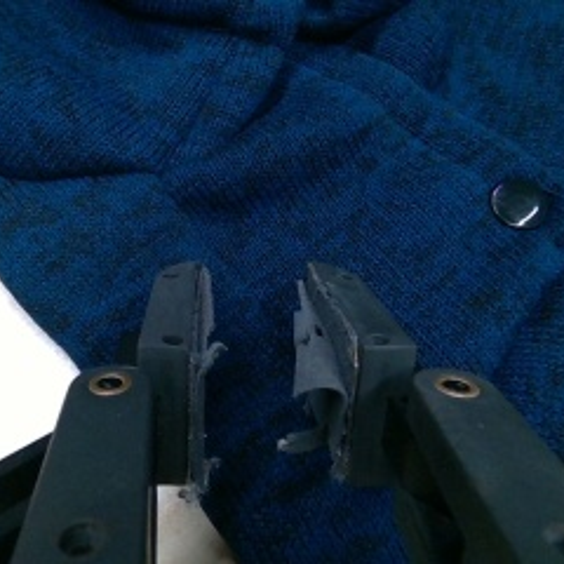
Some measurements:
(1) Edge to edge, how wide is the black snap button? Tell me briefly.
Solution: Approximately 1.3 cm.
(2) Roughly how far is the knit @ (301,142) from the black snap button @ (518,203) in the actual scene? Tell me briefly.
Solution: About 5.5 cm.
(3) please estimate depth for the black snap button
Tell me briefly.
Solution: Depth: 12.3 cm.
